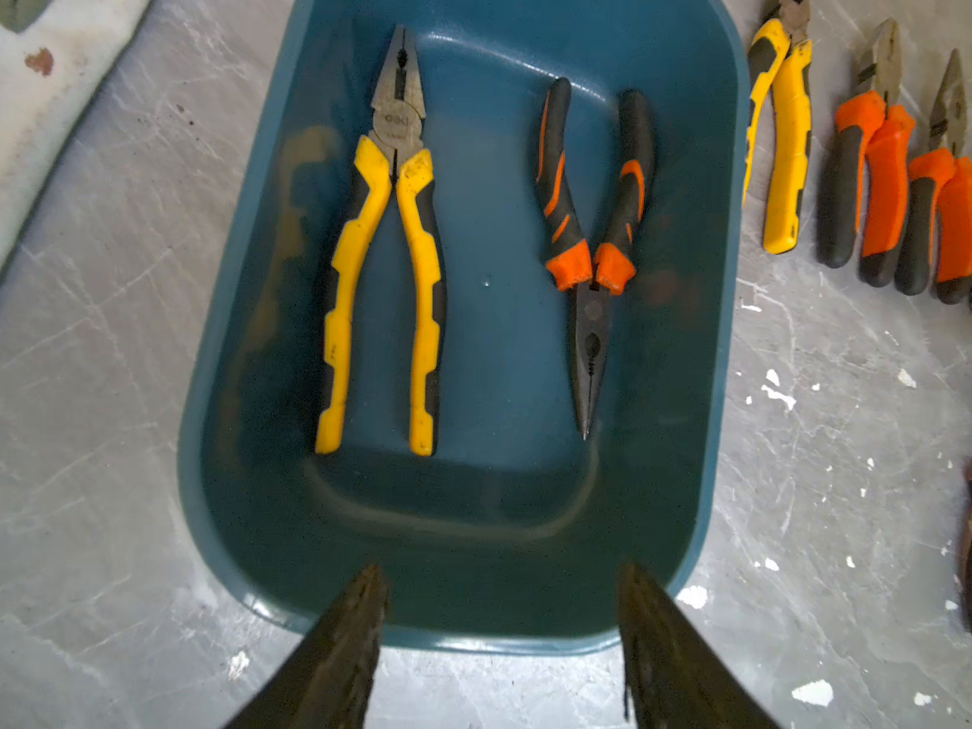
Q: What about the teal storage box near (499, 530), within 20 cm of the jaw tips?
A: yes
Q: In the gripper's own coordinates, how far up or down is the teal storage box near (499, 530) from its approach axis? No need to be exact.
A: 6 cm down
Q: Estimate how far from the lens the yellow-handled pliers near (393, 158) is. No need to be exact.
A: 18 cm
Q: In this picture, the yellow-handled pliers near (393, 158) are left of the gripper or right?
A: left
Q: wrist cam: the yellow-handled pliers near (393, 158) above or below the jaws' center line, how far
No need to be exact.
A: 8 cm up
